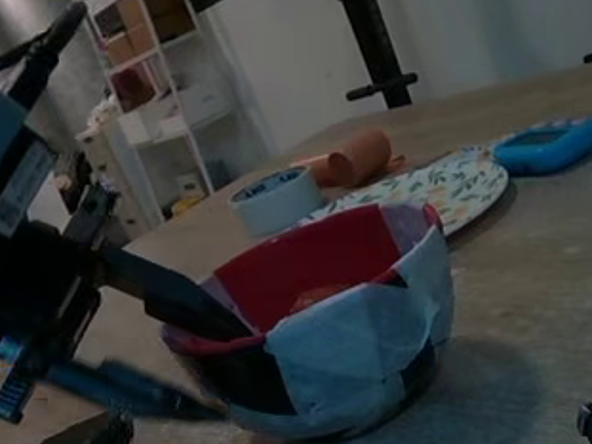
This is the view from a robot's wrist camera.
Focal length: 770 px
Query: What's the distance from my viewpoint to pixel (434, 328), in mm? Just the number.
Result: 287
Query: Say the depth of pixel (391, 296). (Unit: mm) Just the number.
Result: 270
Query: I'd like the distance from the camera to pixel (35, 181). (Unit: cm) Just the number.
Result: 25.9
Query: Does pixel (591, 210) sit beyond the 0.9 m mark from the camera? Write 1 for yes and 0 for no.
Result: 0
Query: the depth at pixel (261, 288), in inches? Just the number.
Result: 14.3
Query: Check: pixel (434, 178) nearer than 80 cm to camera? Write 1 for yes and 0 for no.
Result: 1
